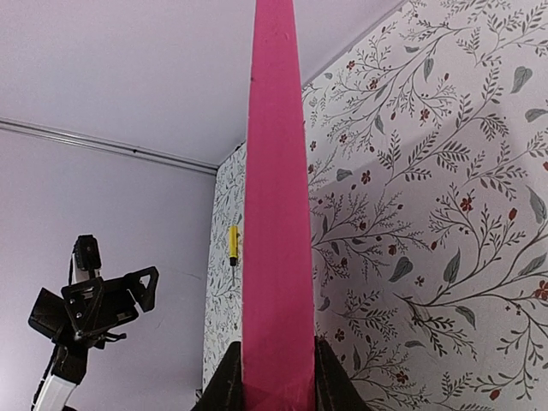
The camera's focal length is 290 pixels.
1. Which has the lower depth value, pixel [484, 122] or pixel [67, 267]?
pixel [484, 122]
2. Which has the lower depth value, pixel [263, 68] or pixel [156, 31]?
pixel [263, 68]
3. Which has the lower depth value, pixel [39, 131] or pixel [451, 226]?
pixel [451, 226]
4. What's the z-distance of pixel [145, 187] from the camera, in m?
approximately 0.862 m
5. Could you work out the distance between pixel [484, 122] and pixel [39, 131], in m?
approximately 1.061 m
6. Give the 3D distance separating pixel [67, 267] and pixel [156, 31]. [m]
approximately 0.672 m
